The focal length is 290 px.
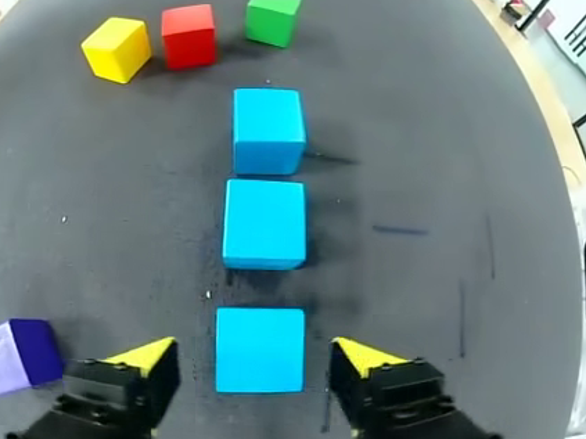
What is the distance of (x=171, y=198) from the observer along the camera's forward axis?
5.13 inches

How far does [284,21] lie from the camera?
15.5 cm

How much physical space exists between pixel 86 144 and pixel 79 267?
7.0cm

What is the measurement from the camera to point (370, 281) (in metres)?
0.138

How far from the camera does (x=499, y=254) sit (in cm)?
16.2

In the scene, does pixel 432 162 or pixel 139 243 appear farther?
pixel 432 162

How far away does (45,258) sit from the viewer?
0.107 meters

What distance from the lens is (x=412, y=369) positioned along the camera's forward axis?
74 millimetres

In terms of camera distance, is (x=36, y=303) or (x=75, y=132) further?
(x=75, y=132)

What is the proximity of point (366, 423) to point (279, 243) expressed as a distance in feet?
0.220

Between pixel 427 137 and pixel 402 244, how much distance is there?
0.079 m

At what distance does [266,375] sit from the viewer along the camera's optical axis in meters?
0.088

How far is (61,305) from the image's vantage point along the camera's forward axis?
0.103 meters

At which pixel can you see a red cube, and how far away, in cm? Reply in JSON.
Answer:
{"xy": [189, 36], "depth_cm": 13.4}

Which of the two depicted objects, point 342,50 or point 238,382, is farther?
point 342,50

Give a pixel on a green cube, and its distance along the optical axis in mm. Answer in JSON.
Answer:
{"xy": [273, 17], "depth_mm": 153}

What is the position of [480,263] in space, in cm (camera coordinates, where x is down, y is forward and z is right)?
(2.5, 15.6, 11.8)

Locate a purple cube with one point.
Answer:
(18,356)

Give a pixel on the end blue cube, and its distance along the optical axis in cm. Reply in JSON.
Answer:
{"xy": [259, 349], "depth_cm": 9.1}

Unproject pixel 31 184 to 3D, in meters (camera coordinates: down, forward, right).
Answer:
(-0.023, 0.116, -0.147)

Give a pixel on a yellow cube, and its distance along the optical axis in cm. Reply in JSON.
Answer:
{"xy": [115, 50], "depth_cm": 12.1}

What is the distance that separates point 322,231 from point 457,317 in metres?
0.095
